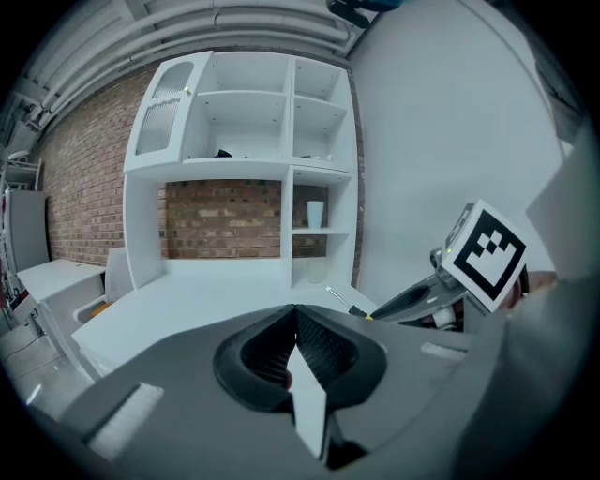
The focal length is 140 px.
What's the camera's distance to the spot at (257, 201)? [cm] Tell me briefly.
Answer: Depth: 78.6 cm.
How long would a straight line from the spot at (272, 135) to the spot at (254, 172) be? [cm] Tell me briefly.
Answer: Looks like 29.4 cm.
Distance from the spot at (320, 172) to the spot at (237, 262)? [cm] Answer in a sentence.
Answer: My estimate is 59.8 cm.
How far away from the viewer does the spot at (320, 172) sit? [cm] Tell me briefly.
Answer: Approximately 53.6 cm.
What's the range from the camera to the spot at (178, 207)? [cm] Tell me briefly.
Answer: Around 67.6 cm.
